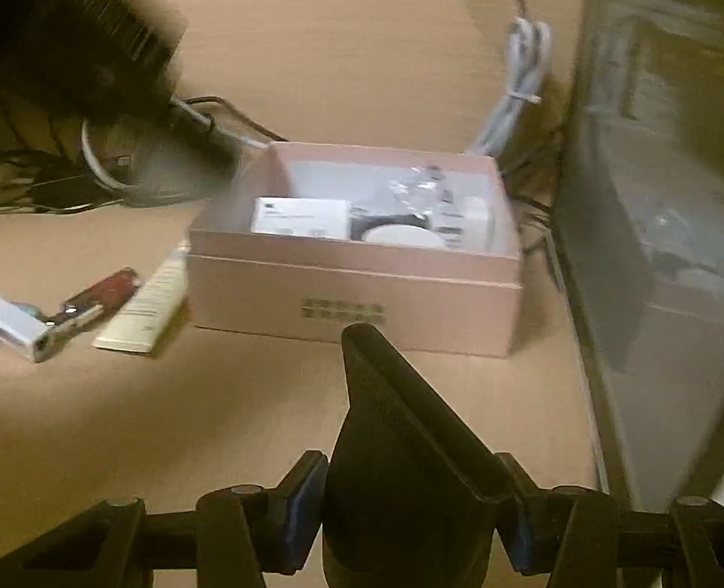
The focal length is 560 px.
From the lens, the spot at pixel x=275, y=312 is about 0.343 m away.
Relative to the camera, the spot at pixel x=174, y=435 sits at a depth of 0.275 m.
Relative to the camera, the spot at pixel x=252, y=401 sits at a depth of 0.300 m.
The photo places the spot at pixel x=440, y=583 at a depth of 0.105 m.
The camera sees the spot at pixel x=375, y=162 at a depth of 0.486 m.
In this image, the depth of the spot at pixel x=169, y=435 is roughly 0.275 m.
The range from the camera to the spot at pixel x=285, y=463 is 0.263 m.
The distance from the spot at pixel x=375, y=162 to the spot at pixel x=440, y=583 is 0.420 m.
